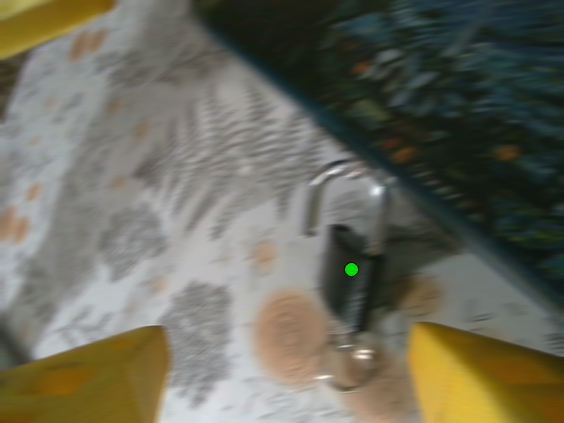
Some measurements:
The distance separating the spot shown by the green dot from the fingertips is 4.3 centimetres.
